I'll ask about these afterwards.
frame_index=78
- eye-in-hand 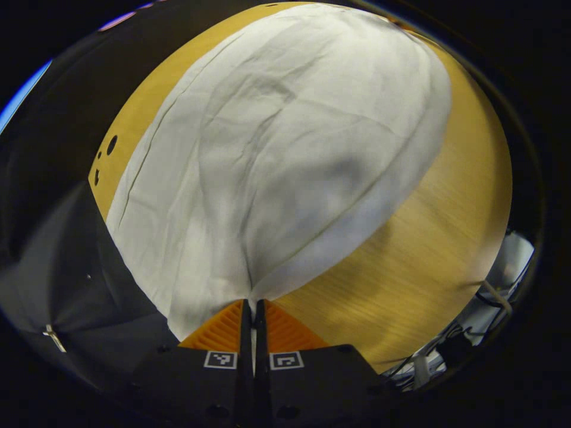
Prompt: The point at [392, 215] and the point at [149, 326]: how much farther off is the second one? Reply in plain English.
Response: Something like 0.177 m.

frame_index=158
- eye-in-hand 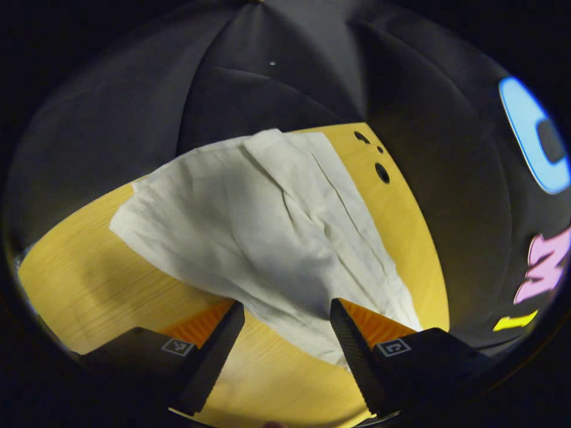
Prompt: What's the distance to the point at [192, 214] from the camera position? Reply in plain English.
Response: Roughly 0.144 m.

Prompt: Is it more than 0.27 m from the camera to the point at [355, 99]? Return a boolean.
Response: true

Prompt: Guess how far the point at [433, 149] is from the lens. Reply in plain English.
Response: I'd estimate 0.334 m.

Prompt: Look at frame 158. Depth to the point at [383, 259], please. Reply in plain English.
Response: 0.262 m.

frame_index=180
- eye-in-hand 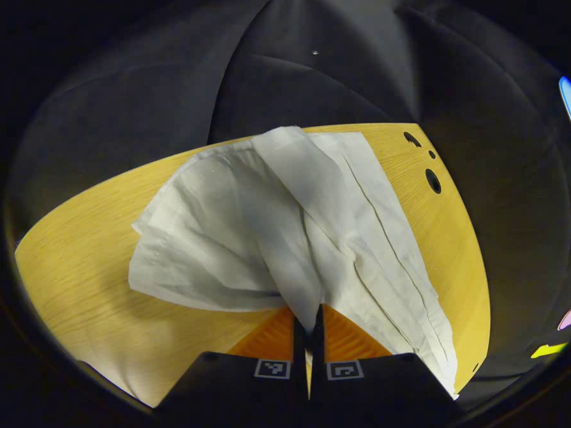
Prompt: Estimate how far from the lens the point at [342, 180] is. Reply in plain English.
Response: It's about 0.196 m away.

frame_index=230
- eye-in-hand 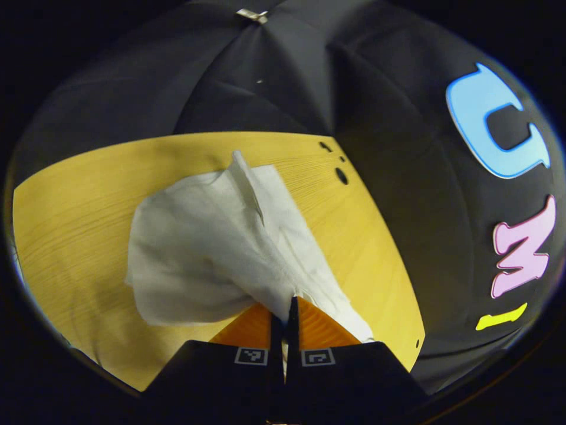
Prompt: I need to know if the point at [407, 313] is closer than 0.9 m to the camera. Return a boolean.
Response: true

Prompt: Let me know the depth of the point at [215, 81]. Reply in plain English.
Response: It's 0.377 m away.

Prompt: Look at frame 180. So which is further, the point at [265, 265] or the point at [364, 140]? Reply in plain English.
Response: the point at [364, 140]

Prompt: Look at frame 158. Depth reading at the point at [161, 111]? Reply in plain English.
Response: The depth is 0.279 m.

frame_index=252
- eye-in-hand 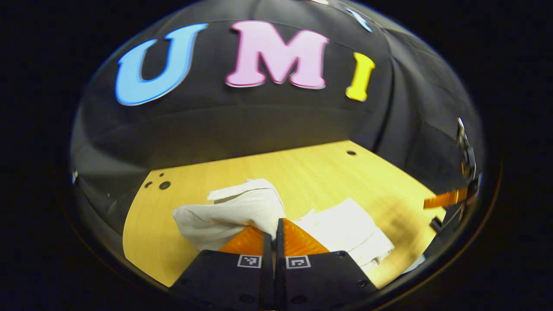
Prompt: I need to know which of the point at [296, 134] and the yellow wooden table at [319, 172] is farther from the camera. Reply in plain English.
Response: It would be the point at [296, 134].

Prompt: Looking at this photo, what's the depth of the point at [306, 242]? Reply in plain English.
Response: It's 0.083 m away.

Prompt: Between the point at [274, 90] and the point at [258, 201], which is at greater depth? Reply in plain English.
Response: The point at [274, 90], it's more distant.

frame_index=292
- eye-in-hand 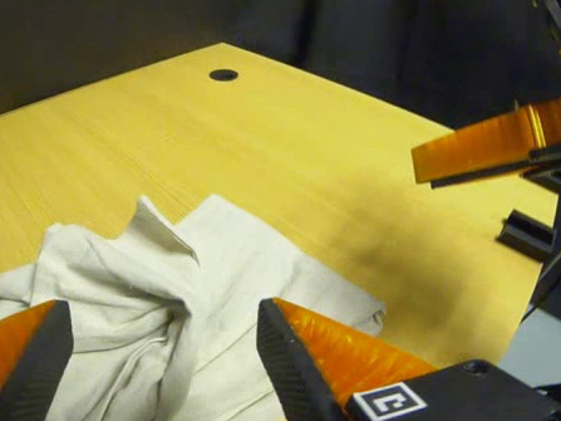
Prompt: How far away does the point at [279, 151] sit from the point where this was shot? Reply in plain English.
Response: The point at [279, 151] sits about 0.532 m away.

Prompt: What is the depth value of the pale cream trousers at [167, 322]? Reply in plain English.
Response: 0.236 m from the camera.

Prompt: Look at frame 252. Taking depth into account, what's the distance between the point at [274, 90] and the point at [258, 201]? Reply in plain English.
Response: Straight line: 0.406 m.

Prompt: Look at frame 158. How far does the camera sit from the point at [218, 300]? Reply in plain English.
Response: I'd estimate 0.133 m.

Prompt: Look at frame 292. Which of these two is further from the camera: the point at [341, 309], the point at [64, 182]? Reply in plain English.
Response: The point at [64, 182], I'd say.

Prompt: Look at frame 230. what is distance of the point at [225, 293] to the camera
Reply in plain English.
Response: Roughly 0.139 m from the viewpoint.

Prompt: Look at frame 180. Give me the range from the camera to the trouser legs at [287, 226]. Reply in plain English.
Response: Estimated at 0.156 m.

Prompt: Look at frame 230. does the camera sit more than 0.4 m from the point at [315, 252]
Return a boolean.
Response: false

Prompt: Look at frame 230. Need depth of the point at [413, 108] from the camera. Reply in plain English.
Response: 0.308 m, roughly.

